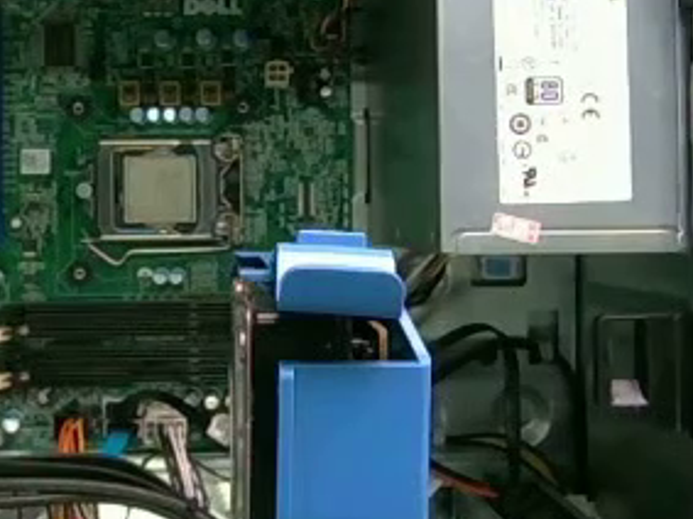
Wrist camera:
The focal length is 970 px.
### Depth check: is the point at (686, 250) in front of the point at (157, 280) from the camera's point of view? Write 1 for yes and 0 for no.
1

### Range to the point at (466, 221)? Give it in m. No need to be exact. Use a full sentence.
Along the camera's viewing axis, the point at (466, 221) is 0.31 meters out.

### What's the camera's distance to the point at (336, 356)? Give it in m. No need to be exact. Use a full sentence.
The point at (336, 356) appears at a camera distance of 0.13 meters.

### Which of the point at (674, 40) and the point at (564, 321) is at the greater distance from the camera? Use a full sentence.
When the point at (674, 40) and the point at (564, 321) are compared by camera distance, the farther is the point at (564, 321).

### Between the point at (686, 250) and the point at (674, 40), what's the distance? Give it in m. No need to be exact. Use a full sentence.
The point at (674, 40) lies at a distance from the point at (686, 250) of about 0.07 meters.

